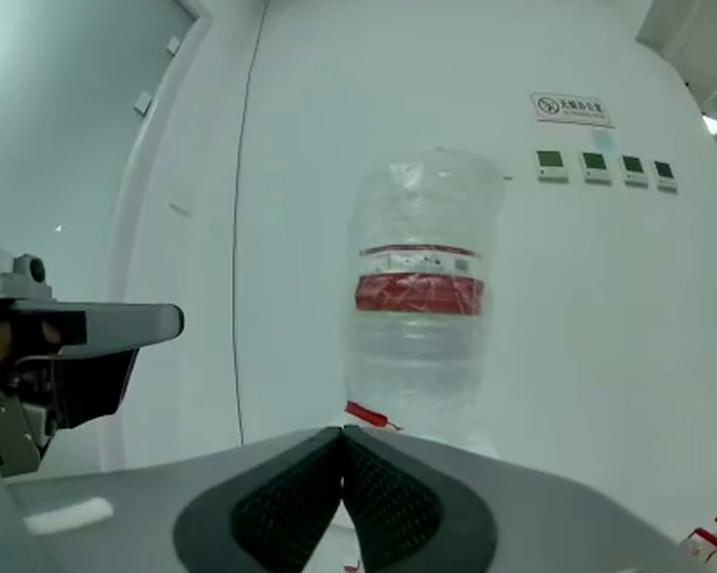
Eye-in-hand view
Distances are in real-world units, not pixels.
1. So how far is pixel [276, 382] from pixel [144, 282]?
roughly 53.4 cm
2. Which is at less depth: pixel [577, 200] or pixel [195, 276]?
pixel [577, 200]
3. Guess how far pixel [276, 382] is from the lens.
roughly 68.4 cm
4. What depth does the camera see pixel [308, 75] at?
roughly 84.6 cm
